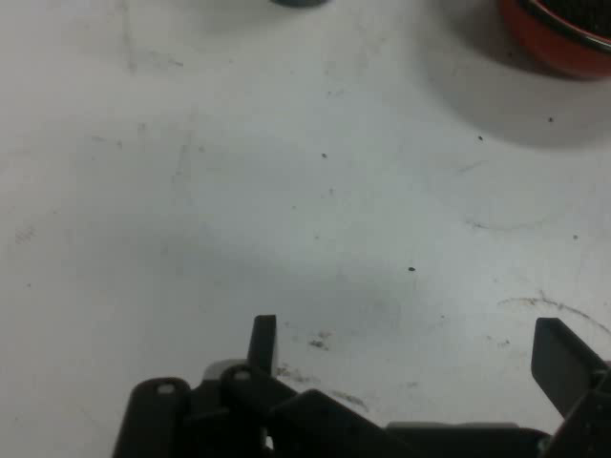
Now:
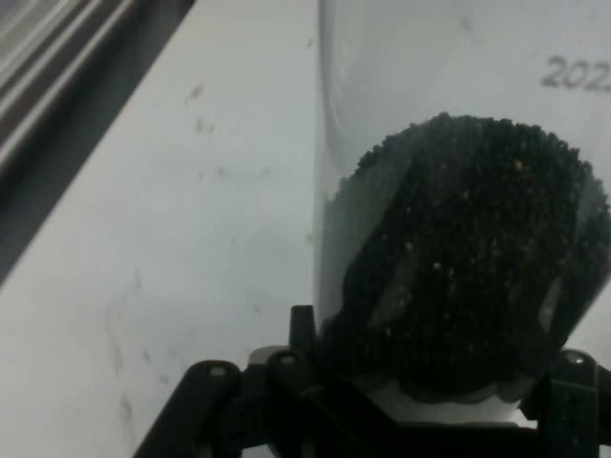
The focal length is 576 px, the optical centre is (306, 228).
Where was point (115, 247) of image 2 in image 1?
out of view
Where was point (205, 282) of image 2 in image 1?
out of view
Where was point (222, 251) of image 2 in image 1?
out of view
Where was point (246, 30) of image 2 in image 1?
out of view
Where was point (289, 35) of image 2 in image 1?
out of view
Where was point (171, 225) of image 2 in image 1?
out of view
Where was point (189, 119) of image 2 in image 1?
out of view
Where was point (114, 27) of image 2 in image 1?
out of view
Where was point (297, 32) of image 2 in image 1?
out of view
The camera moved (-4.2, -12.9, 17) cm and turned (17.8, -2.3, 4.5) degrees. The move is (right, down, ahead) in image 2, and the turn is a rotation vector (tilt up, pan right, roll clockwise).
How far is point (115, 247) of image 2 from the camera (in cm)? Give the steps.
Same point in image 1: out of view, so can't triangulate
Depth by eye ≈ 31.6 cm
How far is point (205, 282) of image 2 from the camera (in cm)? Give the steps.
Same point in image 1: out of view, so can't triangulate
Depth by eye ≈ 30.0 cm
